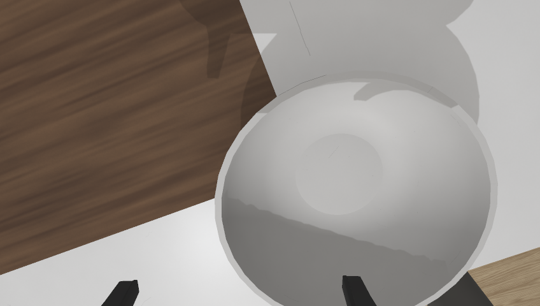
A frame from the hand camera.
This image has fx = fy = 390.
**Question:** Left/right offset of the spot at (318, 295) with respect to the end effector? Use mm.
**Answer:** Around 36 mm right.

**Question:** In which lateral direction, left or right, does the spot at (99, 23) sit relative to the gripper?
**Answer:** Going by the photo, left.

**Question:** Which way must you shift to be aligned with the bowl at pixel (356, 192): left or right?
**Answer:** Right!

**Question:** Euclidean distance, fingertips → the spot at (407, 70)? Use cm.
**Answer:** Estimated at 13.6 cm.

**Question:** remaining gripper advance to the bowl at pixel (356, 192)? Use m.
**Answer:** Estimated 0.088 m.

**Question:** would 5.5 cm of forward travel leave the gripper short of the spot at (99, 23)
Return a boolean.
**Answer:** True

